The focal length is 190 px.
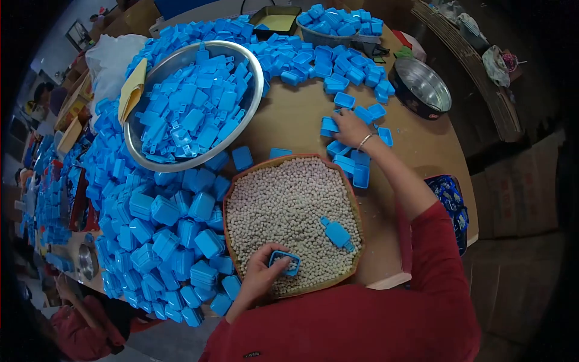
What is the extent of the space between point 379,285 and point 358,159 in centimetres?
33.3

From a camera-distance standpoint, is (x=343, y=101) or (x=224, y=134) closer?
(x=224, y=134)

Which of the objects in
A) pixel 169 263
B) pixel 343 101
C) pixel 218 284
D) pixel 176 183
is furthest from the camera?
pixel 343 101

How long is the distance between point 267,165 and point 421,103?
0.550 metres

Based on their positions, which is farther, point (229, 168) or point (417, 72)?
point (417, 72)

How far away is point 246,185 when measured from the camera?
16.33 inches

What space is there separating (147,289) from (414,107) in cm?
98.1

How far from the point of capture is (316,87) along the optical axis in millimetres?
518

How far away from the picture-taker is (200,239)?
0.337 m

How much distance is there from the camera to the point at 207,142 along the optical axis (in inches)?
15.40

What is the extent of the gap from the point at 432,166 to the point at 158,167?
741 millimetres

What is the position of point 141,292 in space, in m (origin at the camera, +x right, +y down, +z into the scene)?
(-0.424, 0.302, 0.341)

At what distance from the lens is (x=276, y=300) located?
13.53 inches

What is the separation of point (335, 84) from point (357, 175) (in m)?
0.288

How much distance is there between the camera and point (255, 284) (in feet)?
0.964

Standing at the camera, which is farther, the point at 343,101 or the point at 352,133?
the point at 343,101

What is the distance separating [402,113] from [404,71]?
0.233 metres

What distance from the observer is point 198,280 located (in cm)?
32.2

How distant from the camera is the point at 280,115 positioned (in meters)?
0.494

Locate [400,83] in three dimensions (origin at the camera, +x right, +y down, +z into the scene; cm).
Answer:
(37.8, -35.3, 47.3)

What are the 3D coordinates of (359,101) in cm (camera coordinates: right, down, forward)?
(22.1, -27.2, 50.7)

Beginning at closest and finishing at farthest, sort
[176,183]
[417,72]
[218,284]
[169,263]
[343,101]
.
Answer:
[169,263], [218,284], [176,183], [343,101], [417,72]

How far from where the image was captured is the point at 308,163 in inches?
16.77
